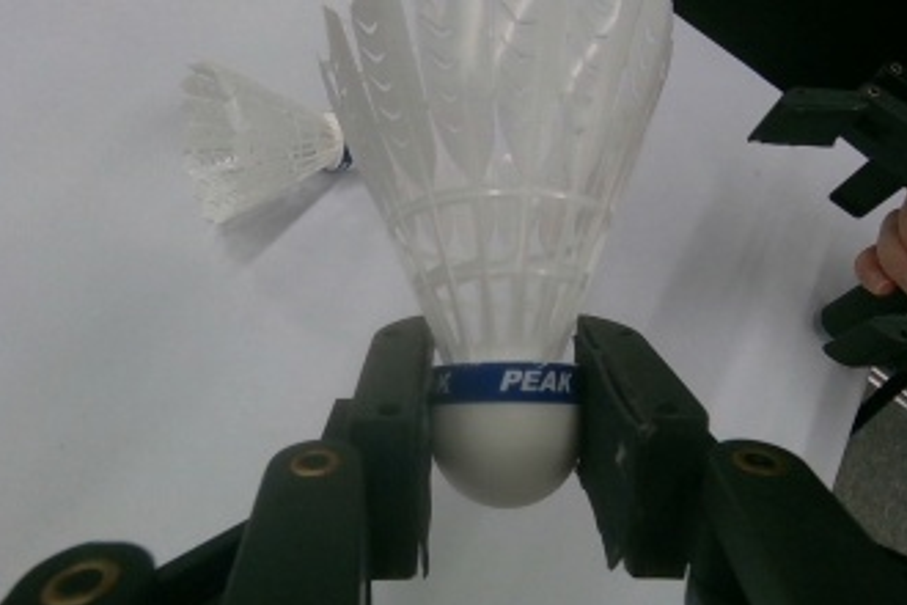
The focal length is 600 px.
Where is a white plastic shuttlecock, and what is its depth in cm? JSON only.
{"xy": [262, 141], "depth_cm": 23.1}
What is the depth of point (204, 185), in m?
0.261
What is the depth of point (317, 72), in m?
0.303
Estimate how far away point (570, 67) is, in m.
0.079
